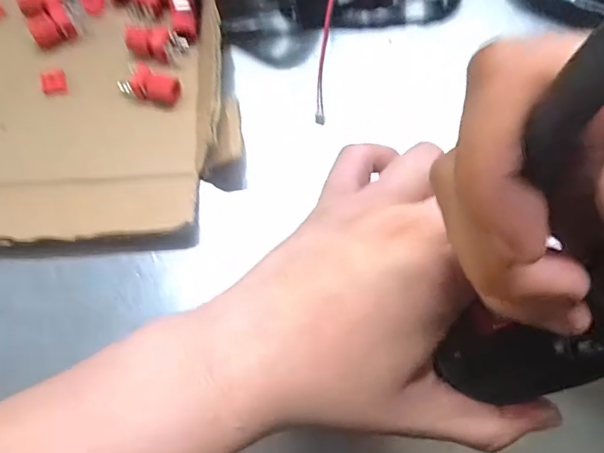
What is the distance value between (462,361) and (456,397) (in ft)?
0.064

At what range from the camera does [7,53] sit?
28.6 centimetres

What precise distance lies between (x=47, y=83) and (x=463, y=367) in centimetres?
26.0

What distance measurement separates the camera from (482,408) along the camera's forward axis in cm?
17.7

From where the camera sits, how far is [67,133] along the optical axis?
0.942ft

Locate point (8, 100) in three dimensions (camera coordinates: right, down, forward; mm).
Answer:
(-175, -75, 281)

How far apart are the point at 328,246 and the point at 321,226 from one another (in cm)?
1.3

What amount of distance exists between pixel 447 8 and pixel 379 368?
0.239 meters

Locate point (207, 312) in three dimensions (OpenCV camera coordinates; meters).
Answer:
(-0.037, 0.033, 0.183)

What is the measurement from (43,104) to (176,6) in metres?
0.101

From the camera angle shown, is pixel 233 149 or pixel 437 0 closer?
pixel 233 149

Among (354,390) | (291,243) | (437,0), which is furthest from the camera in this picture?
(437,0)

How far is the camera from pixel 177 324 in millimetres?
181

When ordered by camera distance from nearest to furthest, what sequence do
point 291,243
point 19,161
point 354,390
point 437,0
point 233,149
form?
point 354,390, point 291,243, point 233,149, point 19,161, point 437,0

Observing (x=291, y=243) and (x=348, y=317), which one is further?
(x=291, y=243)

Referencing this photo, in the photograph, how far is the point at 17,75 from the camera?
11.23 inches

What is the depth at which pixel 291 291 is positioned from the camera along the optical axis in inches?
7.10

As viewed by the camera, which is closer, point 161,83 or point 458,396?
point 458,396

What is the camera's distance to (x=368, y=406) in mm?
170

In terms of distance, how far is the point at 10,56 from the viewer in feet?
0.940

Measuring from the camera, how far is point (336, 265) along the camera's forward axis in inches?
7.15

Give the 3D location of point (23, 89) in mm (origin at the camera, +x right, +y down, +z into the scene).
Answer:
(-169, -83, 285)

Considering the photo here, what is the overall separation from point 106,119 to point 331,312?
0.692 feet
